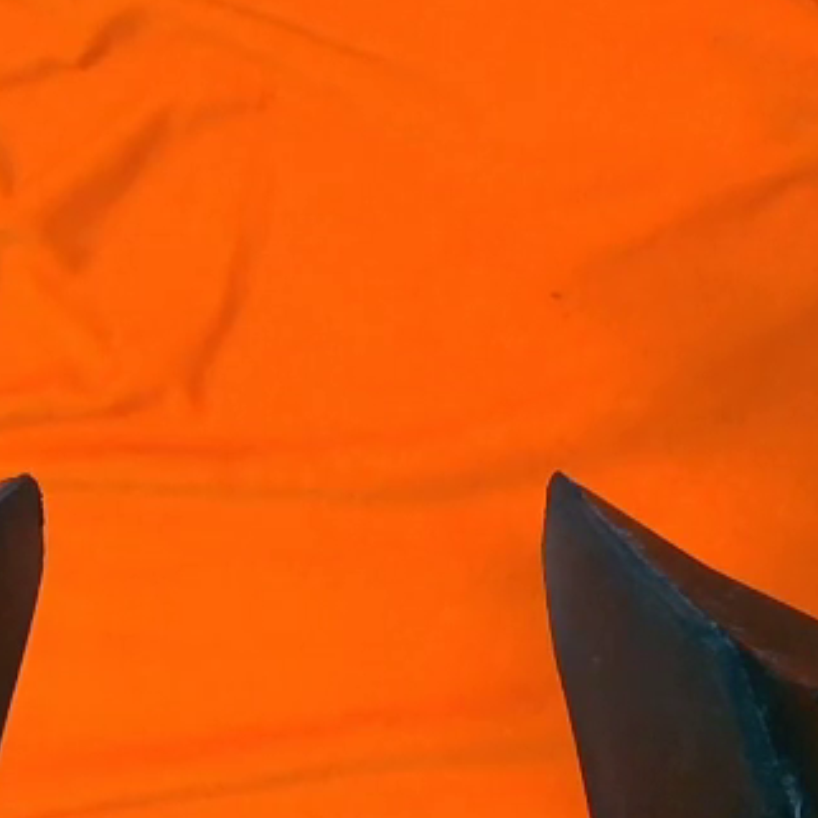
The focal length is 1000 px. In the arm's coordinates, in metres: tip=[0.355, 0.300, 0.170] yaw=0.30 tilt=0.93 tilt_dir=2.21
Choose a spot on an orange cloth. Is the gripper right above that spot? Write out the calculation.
Orange cloth: at (283, 163)
Going straight down, the gripper lands at: (527, 436)
Offset right in the image ≈ -0.077 m
Offset up in the image ≈ 0.083 m
Image right, in the arm's axes = (cos(yaw), sin(yaw)) = (cos(0.30), sin(0.30)) = (0.955, 0.296)
Image up, in the arm's axes = (-sin(yaw), cos(yaw)) = (-0.296, 0.955)
Move = offset right · image right + offset up · image up = -0.077 · (0.955, 0.296) + 0.083 · (-0.296, 0.955) = (-0.098, 0.056) m
New position = tip + move = (0.355, 0.300) + (-0.098, 0.056) = (0.257, 0.356) m
Length of the move = √((-0.098)² + 0.056²) = 0.113 m
Lined up (within 0.02 m)? 0.113 ≥ 0.02, so no
